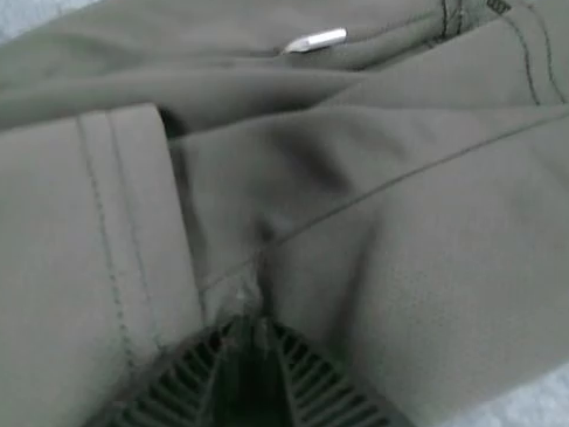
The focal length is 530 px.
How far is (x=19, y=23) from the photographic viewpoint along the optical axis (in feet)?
0.70

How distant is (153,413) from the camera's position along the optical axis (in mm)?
93

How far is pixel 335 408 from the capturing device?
3.76 inches

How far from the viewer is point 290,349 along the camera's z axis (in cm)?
11.8

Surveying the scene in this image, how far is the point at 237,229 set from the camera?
0.475ft

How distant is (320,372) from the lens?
0.11m

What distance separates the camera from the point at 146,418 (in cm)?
9.1

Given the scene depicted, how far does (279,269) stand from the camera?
0.14 metres
